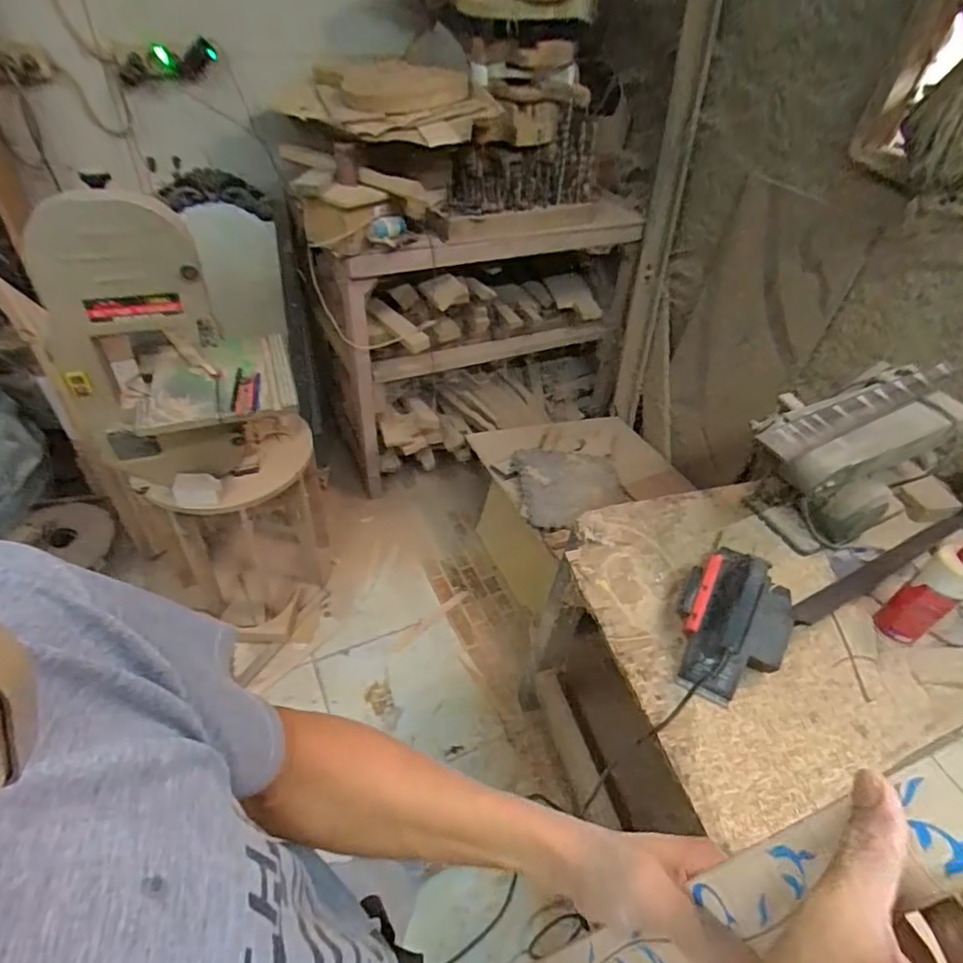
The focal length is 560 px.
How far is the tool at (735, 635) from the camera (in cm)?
80.5
